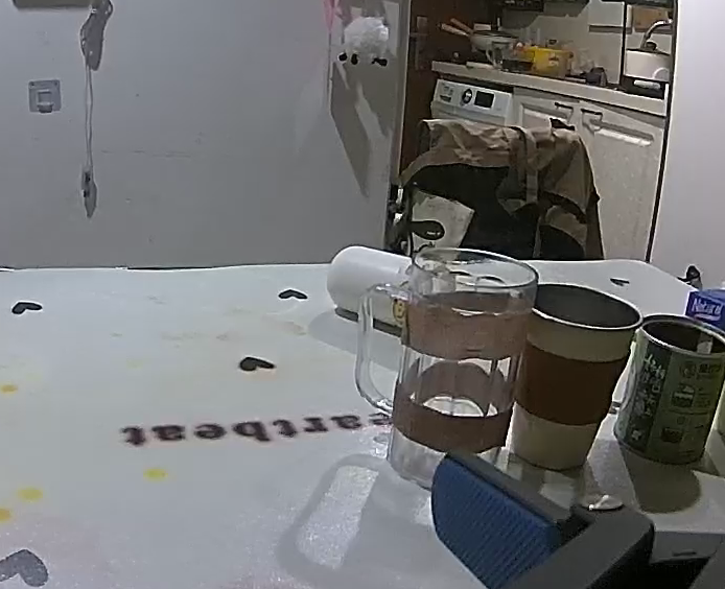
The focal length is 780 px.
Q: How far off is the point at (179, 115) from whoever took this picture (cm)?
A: 133.6
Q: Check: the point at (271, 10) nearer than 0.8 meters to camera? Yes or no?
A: no
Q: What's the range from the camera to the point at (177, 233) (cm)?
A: 140.1
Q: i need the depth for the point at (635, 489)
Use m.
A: 0.479
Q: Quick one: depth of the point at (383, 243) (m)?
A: 1.565
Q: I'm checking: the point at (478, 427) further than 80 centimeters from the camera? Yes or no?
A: no
